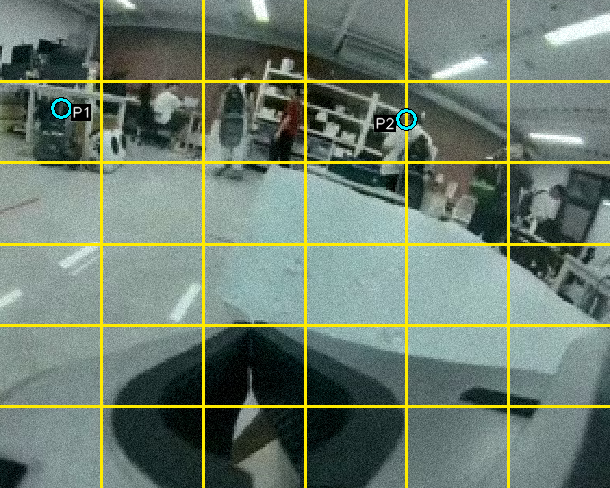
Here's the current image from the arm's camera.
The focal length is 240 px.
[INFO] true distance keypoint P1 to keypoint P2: 18.4 feet.
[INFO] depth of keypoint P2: 13.3 feet.
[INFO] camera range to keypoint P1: 5.7 feet.
